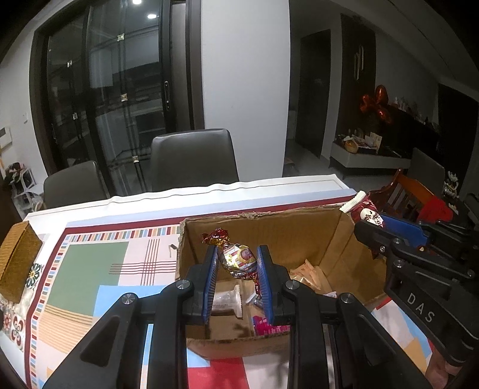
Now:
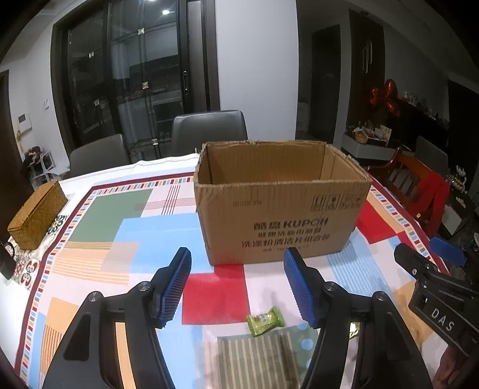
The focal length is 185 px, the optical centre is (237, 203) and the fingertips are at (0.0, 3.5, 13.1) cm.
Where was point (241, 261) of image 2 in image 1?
[239, 355]
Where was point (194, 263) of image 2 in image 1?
[189, 356]
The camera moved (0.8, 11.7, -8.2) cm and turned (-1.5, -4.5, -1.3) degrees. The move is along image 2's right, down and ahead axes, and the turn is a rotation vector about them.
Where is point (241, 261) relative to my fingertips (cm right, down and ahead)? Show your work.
In image 1: (239, 355)
Lens distortion: too large to triangulate
Depth ≈ 27.4 cm
Right of the camera ≈ 0.6 cm
Down from the camera ≈ 8.8 cm
From the fingertips = (right, down, depth) − fingertips = (0.6, 8.8, 27.4) − (0.0, 3.5, 13.1) = (0.6, 5.3, 14.3) cm
Is that point where the fingertips would close? no
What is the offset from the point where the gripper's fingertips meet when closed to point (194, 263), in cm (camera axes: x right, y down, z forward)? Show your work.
In image 1: (189, 356)
Lens distortion: too large to triangulate
Depth ≈ 28.7 cm
Right of the camera ≈ -7.1 cm
Down from the camera ≈ 9.9 cm
From the fingertips = (right, down, depth) − fingertips = (-7.1, 9.9, 28.7) − (0.0, 3.5, 13.1) = (-7.1, 6.4, 15.6) cm
Is that point where the fingertips would close? no
